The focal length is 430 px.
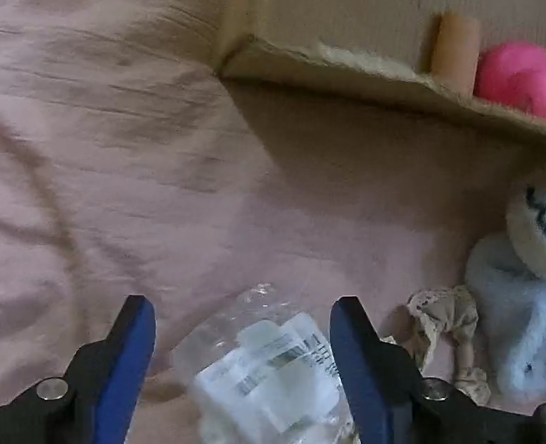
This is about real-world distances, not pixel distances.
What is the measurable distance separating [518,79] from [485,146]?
0.121 feet

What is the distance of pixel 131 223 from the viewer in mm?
140

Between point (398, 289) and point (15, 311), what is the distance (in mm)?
149

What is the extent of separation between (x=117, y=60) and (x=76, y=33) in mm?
22

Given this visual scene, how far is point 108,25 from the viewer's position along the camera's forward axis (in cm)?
15.2

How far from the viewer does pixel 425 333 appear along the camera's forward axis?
158mm

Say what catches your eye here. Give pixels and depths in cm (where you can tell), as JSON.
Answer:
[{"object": "beige lace scrunchie", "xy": [447, 321]}, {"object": "pink soft ball", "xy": [521, 75], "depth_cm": 17.1}, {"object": "cardboard tube", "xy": [453, 46], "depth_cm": 18.0}, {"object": "pink duvet", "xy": [22, 79], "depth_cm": 13.9}]

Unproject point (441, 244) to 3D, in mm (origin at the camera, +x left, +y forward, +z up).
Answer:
(-73, 177, -11)

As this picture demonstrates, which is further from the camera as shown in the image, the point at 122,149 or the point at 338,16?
the point at 338,16

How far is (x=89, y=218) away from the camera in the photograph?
13.7 cm

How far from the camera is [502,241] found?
6.55 inches

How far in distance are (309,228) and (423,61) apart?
9.9cm

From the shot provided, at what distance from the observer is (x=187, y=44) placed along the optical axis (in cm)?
16.0

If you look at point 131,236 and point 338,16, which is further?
point 338,16

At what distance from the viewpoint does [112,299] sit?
0.460 ft

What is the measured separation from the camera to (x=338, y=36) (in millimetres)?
177

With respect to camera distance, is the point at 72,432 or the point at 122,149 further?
the point at 122,149

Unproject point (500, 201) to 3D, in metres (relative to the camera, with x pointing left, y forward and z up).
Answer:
(-0.110, 0.189, 0.008)
